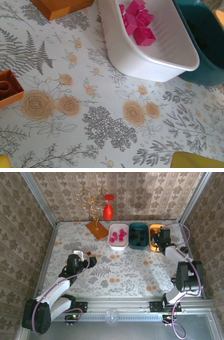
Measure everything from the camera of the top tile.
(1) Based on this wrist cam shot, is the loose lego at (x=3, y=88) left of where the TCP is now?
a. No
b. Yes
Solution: b. Yes
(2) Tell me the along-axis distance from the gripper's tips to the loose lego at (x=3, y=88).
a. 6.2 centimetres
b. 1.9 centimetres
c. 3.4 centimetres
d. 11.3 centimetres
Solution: d. 11.3 centimetres
